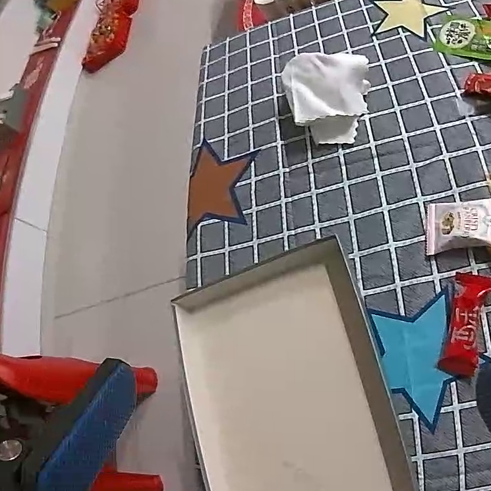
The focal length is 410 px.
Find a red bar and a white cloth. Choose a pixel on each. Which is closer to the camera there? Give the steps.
Red bar: at (466, 325), depth ~ 33.3 cm
White cloth: at (328, 94), depth ~ 44.2 cm
Comparison: 33.3 < 44.2
Answer: red bar
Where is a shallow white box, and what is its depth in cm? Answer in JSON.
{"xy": [288, 404], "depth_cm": 38.1}
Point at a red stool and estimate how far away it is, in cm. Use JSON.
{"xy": [51, 377], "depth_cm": 79.5}
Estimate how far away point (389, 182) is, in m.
0.422
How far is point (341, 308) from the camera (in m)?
0.395
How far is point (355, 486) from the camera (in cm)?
32.9
